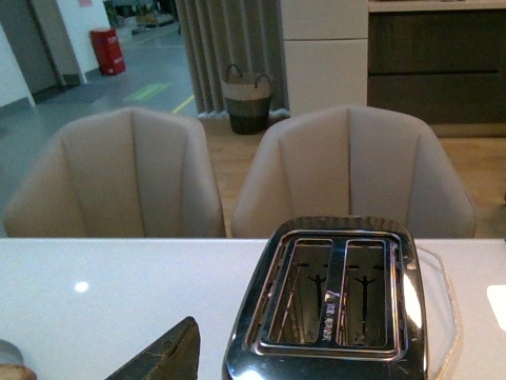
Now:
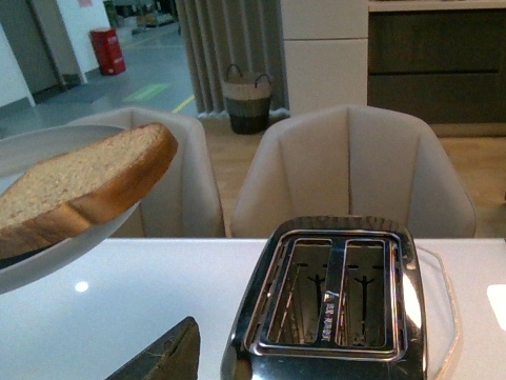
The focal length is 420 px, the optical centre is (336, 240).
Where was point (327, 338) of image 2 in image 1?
[328, 338]
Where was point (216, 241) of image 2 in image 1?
[216, 241]
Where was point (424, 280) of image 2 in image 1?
[424, 280]
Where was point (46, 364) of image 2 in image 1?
[47, 364]
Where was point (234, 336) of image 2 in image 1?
[235, 336]
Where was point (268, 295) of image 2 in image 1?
[269, 295]
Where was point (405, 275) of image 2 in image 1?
[405, 275]
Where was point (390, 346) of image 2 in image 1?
[391, 346]
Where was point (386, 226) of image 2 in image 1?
[386, 227]
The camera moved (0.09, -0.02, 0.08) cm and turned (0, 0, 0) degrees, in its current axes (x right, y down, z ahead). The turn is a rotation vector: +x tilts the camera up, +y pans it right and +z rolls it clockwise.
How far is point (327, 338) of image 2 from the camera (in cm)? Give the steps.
In image 1: (328, 338)
Lens distortion: small
With the camera's turn undone = (328, 338) rotated by (0, 0, 0) degrees = (328, 338)
Shift in x = 328 - 327 = 1 px, too small to triangulate
Estimated depth ≈ 31.7 cm
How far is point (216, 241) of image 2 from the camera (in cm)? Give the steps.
In image 1: (216, 241)
Lens distortion: small
With the camera's turn undone = (216, 241) rotated by (0, 0, 0) degrees = (216, 241)
Shift in x = 216 - 216 = 0 px, too small to triangulate
Estimated depth ≈ 79.8 cm
